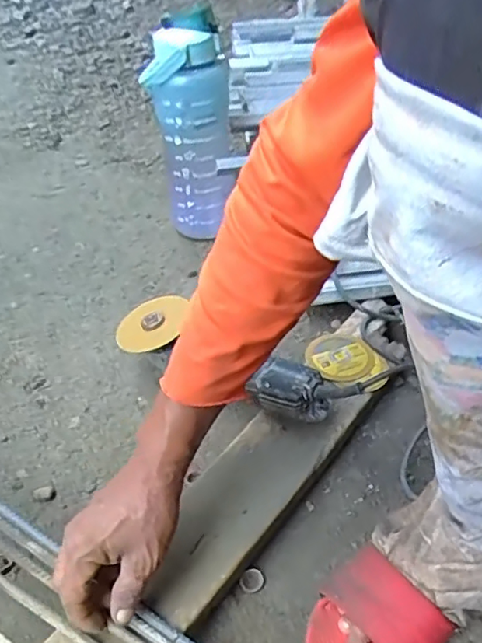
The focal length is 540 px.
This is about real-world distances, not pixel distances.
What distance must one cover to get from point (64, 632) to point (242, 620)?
0.532ft

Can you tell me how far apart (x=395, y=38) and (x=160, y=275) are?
2.463ft

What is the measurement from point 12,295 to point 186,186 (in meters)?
0.32

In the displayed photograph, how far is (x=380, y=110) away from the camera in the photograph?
0.664ft

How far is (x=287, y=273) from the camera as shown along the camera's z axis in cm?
39.7

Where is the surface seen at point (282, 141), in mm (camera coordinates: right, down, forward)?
(26, -100, 368)

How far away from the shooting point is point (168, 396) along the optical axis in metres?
0.41

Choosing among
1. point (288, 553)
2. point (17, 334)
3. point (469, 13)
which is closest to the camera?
point (469, 13)

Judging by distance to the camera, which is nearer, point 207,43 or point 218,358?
point 218,358

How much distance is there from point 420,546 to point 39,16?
213.2 cm

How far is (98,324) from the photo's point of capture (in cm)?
82.6

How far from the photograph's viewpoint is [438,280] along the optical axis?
206 millimetres

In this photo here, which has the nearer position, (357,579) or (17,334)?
(357,579)

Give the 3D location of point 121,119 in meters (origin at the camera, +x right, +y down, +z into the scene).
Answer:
(-0.268, -0.429, 1.438)

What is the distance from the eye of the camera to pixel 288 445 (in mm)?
580

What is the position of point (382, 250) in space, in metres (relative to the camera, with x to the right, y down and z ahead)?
(0.059, -0.026, 0.238)

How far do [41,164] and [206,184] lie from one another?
517 mm

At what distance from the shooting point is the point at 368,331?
28.18 inches

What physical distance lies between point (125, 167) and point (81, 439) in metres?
0.74

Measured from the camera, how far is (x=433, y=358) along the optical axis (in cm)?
27.4

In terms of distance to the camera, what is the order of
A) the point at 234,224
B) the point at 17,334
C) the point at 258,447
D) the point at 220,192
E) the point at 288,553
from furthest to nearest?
the point at 220,192
the point at 17,334
the point at 258,447
the point at 288,553
the point at 234,224

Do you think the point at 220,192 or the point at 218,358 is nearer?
the point at 218,358

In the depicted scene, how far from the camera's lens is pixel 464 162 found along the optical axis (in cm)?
17.6
